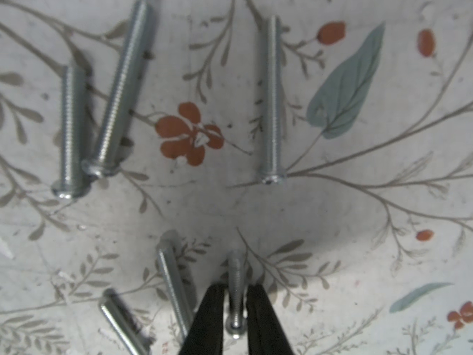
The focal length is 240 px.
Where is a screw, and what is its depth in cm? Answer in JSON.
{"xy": [99, 166], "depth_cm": 6.9}
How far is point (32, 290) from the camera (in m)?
0.09
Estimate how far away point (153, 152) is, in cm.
7.4
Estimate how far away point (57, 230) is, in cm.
7.8
